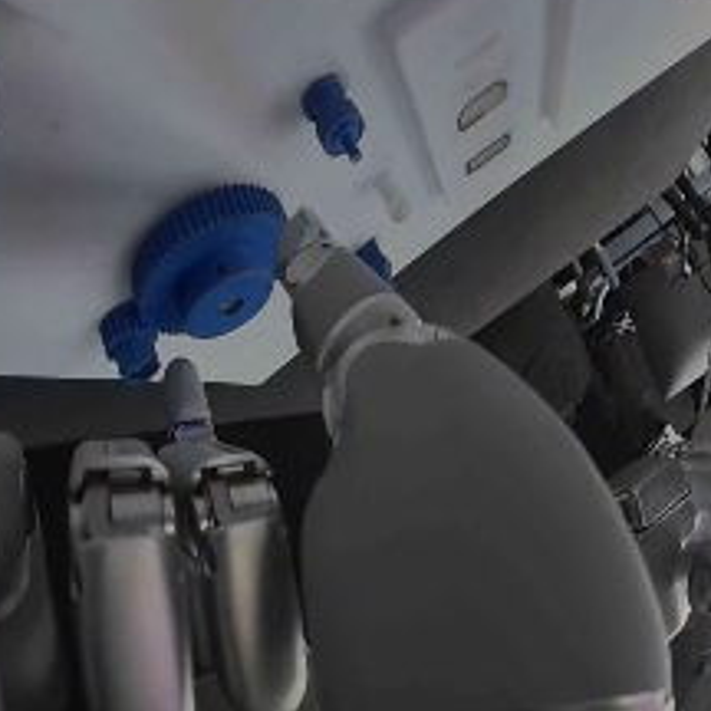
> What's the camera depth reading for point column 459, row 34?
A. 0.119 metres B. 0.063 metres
A
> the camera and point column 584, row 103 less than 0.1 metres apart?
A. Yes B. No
B
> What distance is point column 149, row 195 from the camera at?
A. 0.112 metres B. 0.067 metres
A
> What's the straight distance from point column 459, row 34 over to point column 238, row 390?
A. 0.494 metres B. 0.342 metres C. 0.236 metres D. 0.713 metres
C
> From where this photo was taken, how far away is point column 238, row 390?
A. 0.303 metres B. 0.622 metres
A
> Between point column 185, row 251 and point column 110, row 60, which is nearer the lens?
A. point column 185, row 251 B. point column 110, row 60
B
